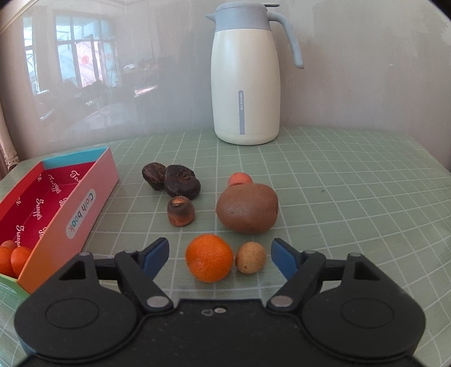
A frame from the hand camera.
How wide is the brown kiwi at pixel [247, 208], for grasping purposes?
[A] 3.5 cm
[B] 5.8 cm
[B] 5.8 cm
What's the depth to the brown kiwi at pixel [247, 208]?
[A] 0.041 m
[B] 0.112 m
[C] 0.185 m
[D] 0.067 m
[C] 0.185 m
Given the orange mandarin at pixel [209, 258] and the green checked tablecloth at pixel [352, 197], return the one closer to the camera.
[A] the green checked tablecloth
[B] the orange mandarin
[B] the orange mandarin
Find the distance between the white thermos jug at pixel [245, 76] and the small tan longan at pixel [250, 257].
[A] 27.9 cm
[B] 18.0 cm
[A] 27.9 cm
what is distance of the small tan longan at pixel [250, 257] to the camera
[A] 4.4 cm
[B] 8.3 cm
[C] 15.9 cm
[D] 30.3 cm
[C] 15.9 cm
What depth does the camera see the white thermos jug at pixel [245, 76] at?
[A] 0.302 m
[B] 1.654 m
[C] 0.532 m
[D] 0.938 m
[A] 0.302 m
